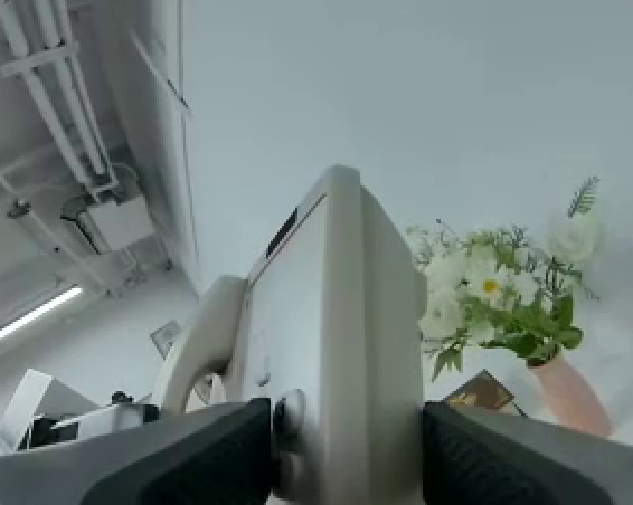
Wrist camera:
Taking depth into account, what's the distance between the surface at (446, 184) and the surface at (571, 18)? (in millimeters) 290
Give me the difference in range between the surface at (50, 99) and the surface at (446, 184), the first being farther. (in millimeters) 1080
Check: the surface at (312, 92) nearer than 1500mm to camera? Write 1 for yes and 0 for no. 1
Compare the surface at (70, 347) with the surface at (580, 334): which one is closer to the camera? surface at (580, 334)
i need the depth for the surface at (571, 18)
(in millimeters) 247
Distance of the surface at (607, 99) from the lens? (in millimeters) 261
